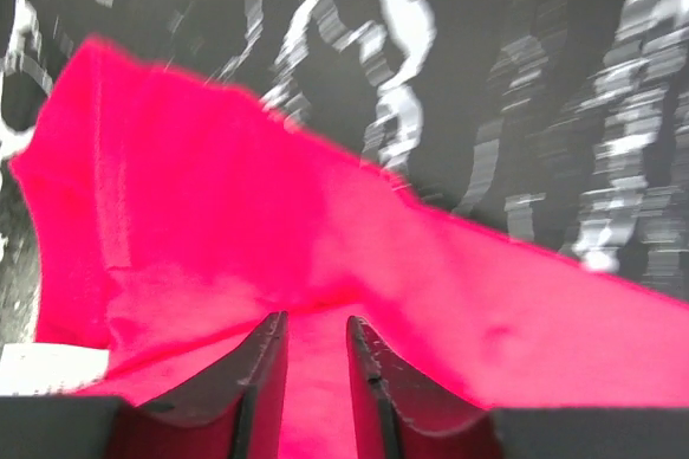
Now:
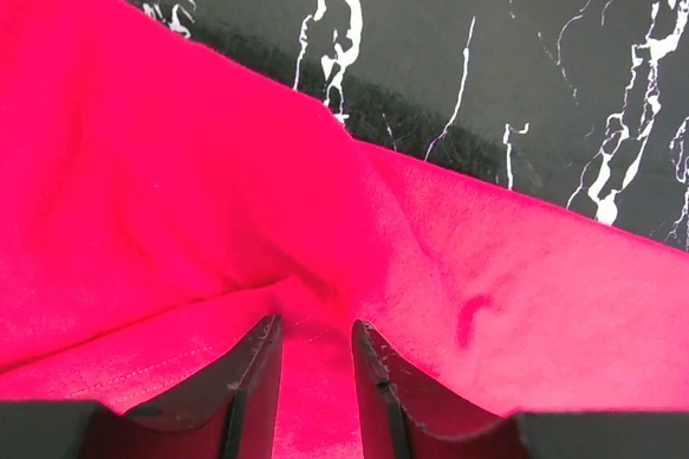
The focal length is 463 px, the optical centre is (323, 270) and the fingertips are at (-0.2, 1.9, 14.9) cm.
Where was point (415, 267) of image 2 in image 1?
[450, 297]
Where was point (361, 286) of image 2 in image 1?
[408, 310]
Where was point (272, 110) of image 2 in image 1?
[349, 177]
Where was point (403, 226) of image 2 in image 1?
[442, 265]
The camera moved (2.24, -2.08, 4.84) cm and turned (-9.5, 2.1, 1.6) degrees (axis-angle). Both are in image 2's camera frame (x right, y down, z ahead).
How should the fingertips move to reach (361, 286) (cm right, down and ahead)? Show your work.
Same point in image 1: (408, 310)
Lens distortion: small
Without the rotation = (408, 310) rotated by (9.5, -2.1, -1.6) degrees = (391, 231)
Parallax in y = 231 − 286 = -55 px
Pixels from centre = 231 − 270 = -39 px
Depth = (focal length × move down − pixels from centre × move ahead) / parallax = (463 × (-2.08) − (-39) × 4.84) / (-55) = (-963.04 − (-188.76)) / (-55) = -774.28 / (-55) = 14.1 cm
Right of the camera = (x − centre x) × depth / focal length = (361 − 323) × 14.1 / 463 = 1.2 cm
Down from the camera = (y − centre y) × depth / focal length = (286 − 270) × 14.1 / 463 = 0.5 cm
From the fingertips = (right, down, depth) − fingertips = (1.2, 0.5, 14.1) − (-0.2, 1.9, 14.9) = (1.4, -1.4, -0.8) cm
Would closing now pinch that exact spot? maybe
